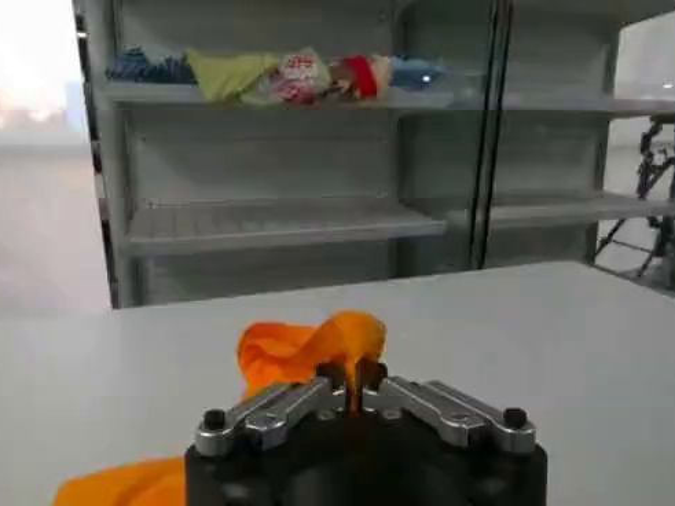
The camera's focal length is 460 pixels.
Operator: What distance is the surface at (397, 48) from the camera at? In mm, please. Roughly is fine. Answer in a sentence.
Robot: The distance from the camera to the surface at (397, 48) is 1544 mm.
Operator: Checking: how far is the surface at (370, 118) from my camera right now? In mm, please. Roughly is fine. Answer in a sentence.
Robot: Relative to the camera, the surface at (370, 118) sits at a depth of 1574 mm.
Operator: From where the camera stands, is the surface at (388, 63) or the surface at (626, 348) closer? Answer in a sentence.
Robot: Of the surface at (626, 348) and the surface at (388, 63), the one nearer the lens is the surface at (626, 348).
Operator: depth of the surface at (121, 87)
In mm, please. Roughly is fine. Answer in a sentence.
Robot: Measured from the camera, the surface at (121, 87) is 1005 mm away.
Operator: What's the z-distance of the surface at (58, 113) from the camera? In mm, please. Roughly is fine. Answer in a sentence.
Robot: The distance from the camera to the surface at (58, 113) is 1447 mm.
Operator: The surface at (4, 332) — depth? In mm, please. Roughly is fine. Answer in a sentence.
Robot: The z-distance from the camera to the surface at (4, 332) is 513 mm.
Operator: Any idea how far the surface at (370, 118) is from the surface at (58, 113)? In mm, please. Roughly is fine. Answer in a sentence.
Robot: Taking depth into account, the surface at (370, 118) and the surface at (58, 113) are 1031 mm apart.
